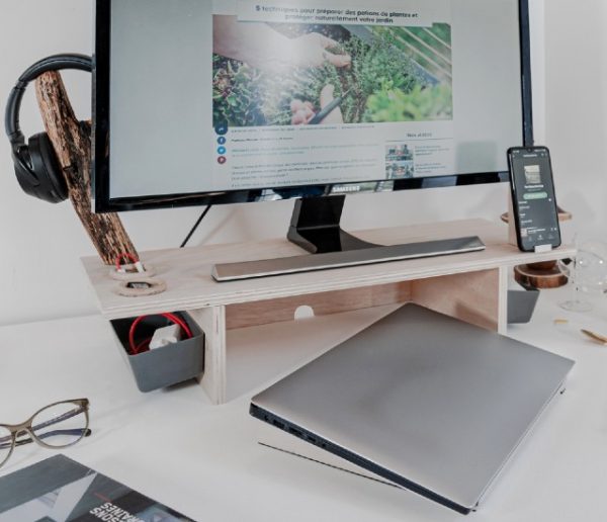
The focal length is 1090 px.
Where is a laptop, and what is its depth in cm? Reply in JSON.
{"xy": [420, 402], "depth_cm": 129.5}
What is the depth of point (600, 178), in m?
1.932
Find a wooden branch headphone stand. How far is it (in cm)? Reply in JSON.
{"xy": [78, 167], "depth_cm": 144.0}
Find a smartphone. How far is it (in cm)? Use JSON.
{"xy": [533, 198], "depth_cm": 155.7}
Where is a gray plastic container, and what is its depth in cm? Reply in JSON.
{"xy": [162, 357], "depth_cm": 137.5}
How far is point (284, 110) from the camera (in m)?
1.460
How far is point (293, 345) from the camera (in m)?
1.564
